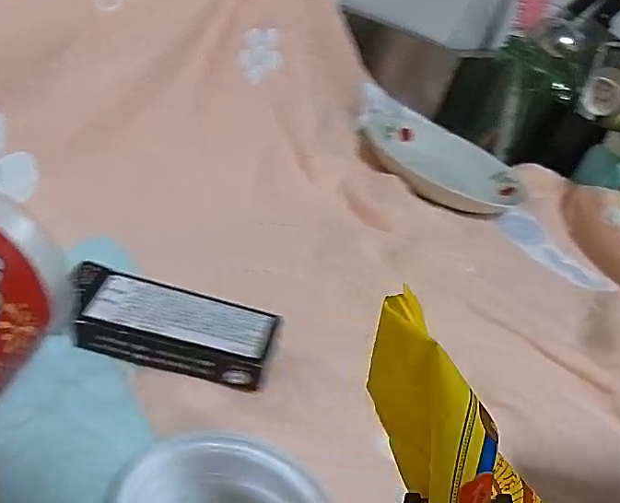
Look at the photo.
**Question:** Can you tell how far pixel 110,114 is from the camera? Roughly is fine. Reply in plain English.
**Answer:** Roughly 41 cm.

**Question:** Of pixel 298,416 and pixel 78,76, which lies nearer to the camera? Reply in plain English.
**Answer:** It's pixel 298,416.

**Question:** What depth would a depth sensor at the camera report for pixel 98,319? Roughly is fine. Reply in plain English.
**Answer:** Estimated at 28 cm.

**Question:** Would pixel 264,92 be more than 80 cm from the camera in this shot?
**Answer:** No.

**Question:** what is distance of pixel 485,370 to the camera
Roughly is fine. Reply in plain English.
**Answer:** I'd say 34 cm.

